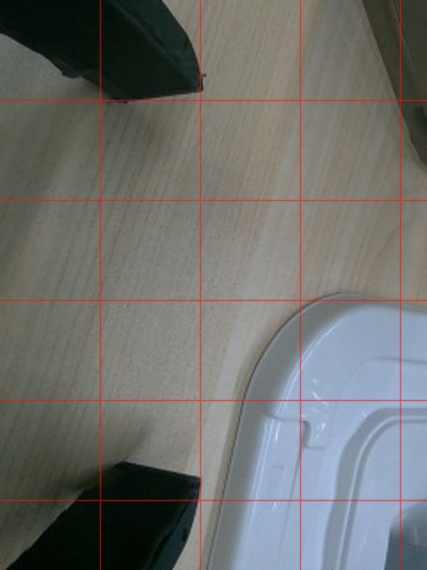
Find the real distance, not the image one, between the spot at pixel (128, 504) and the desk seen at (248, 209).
Around 77 mm
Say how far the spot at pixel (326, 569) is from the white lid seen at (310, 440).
Around 45 mm
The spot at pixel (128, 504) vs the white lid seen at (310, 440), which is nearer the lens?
The spot at pixel (128, 504)
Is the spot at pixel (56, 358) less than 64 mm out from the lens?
No
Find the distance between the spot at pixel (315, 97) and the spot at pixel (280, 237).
Around 48 mm
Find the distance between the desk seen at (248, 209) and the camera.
Around 112 mm
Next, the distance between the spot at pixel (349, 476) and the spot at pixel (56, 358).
Around 96 mm
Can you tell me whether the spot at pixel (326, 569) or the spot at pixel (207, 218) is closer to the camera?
The spot at pixel (207, 218)
